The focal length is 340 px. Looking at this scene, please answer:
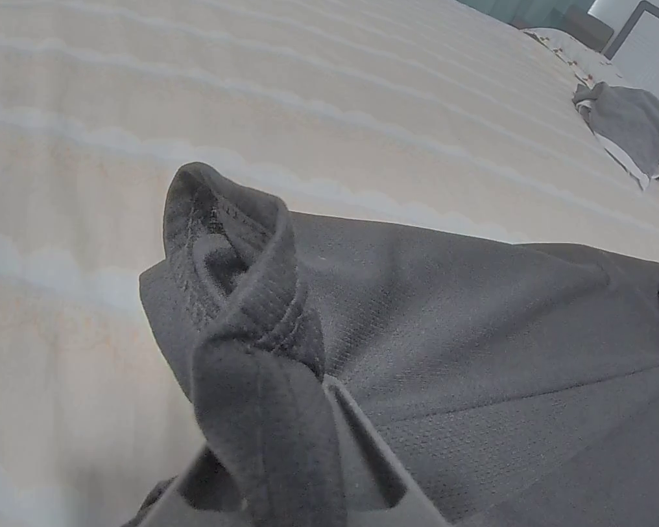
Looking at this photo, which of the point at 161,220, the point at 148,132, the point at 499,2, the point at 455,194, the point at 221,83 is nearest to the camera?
the point at 161,220

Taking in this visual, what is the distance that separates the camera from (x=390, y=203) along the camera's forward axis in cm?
18.7

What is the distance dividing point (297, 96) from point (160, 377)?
0.631ft

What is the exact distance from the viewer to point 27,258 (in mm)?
97

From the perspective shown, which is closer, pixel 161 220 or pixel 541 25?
pixel 161 220

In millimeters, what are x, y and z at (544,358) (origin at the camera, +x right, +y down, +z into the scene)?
(114, 53, 164)

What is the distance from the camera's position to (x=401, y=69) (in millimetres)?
306

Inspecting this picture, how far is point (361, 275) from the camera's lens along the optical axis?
0.469 ft

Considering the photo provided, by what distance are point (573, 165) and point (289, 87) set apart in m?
0.352

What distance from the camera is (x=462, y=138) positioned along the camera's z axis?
26.6 centimetres

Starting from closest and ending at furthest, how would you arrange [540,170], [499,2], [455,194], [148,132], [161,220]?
[161,220] → [148,132] → [455,194] → [540,170] → [499,2]

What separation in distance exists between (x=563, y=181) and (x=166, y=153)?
1.190 ft

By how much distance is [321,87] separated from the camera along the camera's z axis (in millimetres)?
229

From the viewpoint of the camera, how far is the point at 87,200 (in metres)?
0.119

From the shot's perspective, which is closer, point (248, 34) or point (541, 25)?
point (248, 34)

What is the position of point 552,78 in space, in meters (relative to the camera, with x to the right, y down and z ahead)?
(0.557, -0.422, 0.664)

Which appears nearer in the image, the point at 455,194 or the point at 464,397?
the point at 464,397

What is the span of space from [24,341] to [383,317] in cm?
13.2

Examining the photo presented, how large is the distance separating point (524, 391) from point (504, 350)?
0.89 inches

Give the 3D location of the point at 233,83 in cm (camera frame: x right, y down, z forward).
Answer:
(-6.2, -11.7, 19.5)

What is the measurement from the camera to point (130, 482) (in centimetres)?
8.1

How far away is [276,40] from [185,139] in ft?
0.540

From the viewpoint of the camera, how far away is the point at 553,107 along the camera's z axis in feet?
1.588
